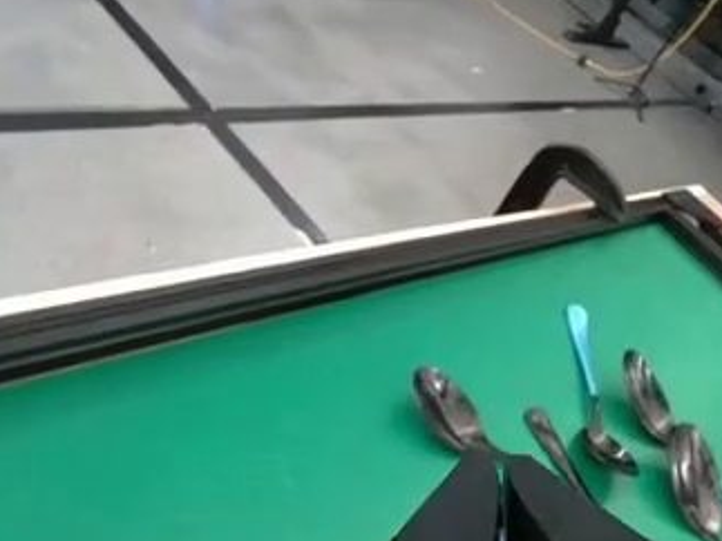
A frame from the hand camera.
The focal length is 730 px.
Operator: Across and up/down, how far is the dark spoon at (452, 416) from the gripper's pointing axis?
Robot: left: 0.1 centimetres; down: 10.1 centimetres
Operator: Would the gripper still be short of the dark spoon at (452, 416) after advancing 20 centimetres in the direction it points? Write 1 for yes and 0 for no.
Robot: 1
